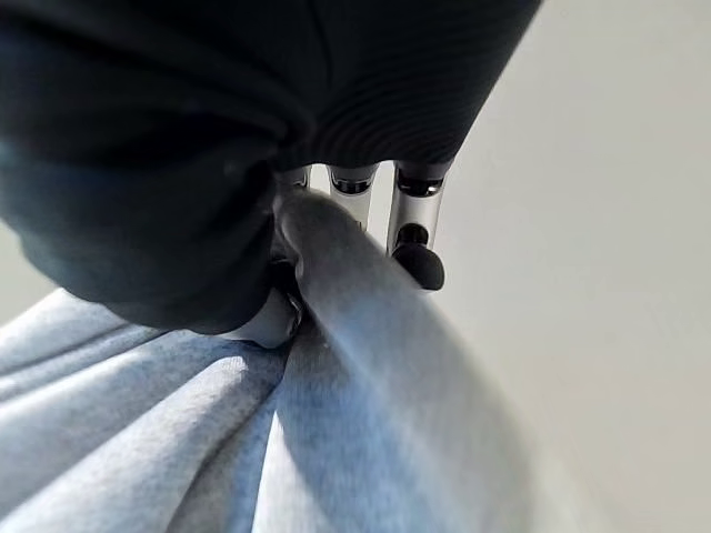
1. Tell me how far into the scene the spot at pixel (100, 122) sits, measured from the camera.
Looking through the camera, the spot at pixel (100, 122) is about 4.3 cm away.
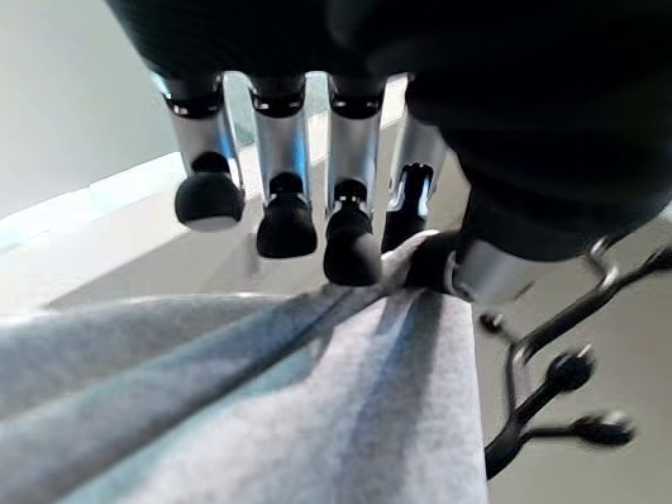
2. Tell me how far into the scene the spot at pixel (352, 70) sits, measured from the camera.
Looking through the camera, the spot at pixel (352, 70) is about 7.5 cm away.
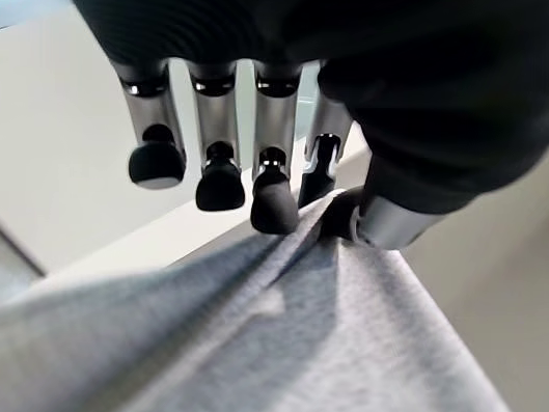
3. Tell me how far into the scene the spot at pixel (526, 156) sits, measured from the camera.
Looking through the camera, the spot at pixel (526, 156) is about 6.0 cm away.
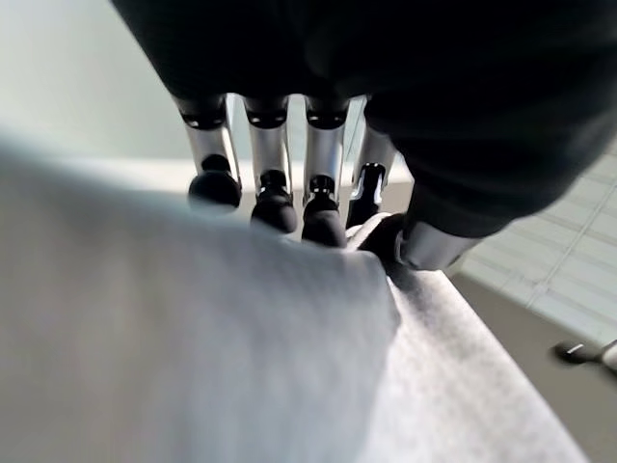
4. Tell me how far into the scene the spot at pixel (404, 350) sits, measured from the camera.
Looking through the camera, the spot at pixel (404, 350) is about 8.1 cm away.
